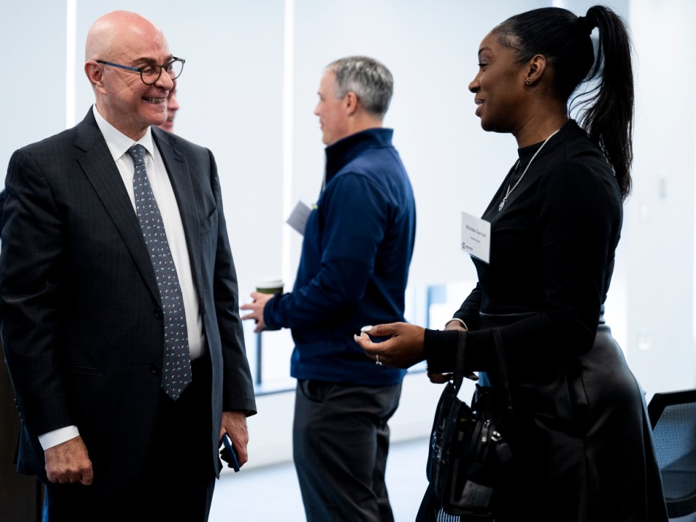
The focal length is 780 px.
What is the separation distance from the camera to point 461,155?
510 cm

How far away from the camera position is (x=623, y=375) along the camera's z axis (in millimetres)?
1426

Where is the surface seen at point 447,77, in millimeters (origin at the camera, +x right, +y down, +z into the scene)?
(631, -1160, 4978)

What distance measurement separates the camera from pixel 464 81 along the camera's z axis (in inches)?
200

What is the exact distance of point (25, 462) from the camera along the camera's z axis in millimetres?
1651

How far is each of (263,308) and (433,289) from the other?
9.21 ft

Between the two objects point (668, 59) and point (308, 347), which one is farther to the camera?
point (668, 59)

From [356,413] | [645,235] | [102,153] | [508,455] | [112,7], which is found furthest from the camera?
[645,235]

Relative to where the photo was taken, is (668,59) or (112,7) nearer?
(112,7)

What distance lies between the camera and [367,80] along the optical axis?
101 inches

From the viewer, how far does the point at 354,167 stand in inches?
95.2

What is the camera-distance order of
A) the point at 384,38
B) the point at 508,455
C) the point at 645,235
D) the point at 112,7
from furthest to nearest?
the point at 645,235 > the point at 384,38 > the point at 112,7 > the point at 508,455

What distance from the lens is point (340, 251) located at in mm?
2340

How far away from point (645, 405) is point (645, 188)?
14.8 feet

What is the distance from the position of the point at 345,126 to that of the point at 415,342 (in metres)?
1.31

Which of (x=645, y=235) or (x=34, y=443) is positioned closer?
(x=34, y=443)

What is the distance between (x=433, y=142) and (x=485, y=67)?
3430mm

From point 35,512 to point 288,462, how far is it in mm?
2189

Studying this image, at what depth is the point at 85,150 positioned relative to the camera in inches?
64.6

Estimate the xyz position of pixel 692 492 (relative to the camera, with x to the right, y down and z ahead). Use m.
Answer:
(0.99, 0.67, 2.28)

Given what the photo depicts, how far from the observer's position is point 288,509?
3.64 metres

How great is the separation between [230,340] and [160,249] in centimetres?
34

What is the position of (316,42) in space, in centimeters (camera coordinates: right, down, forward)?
(-18, -122, 436)
